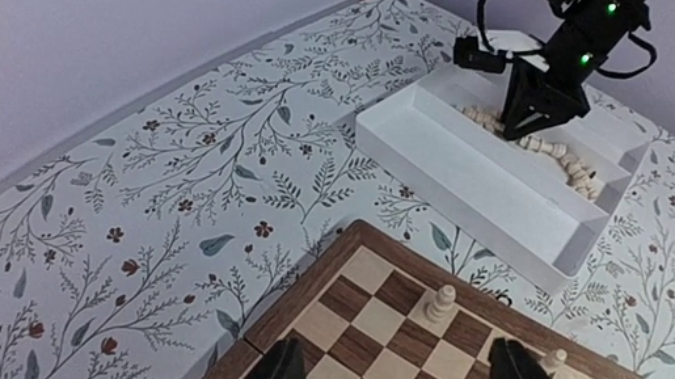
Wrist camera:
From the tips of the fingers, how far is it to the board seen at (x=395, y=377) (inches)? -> 8.7
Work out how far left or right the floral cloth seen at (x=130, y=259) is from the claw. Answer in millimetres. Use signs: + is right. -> -234
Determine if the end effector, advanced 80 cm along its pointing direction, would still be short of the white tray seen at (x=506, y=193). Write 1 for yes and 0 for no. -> 0
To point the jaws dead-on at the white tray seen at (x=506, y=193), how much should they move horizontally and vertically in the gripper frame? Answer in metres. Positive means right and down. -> [0.113, 0.163]
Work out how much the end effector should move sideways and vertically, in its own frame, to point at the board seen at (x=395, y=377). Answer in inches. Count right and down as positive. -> [-0.1, 7.4]
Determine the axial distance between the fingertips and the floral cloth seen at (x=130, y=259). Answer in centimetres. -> 19.2
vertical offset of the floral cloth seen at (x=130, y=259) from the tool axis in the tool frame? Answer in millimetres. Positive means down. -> 155
